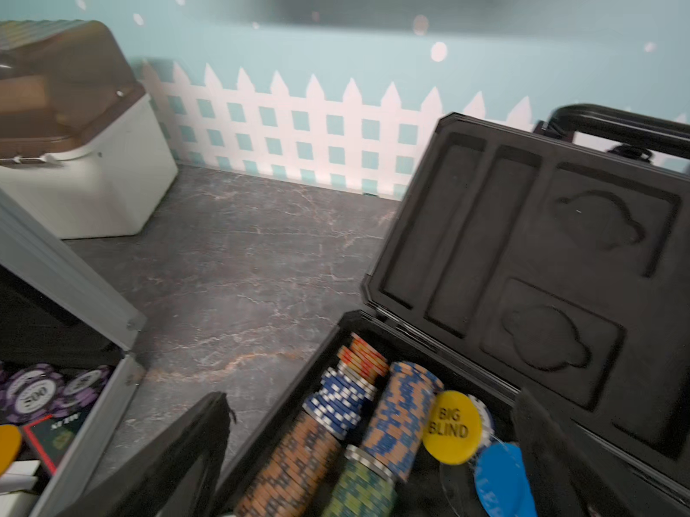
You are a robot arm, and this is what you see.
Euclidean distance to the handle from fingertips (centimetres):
27.8
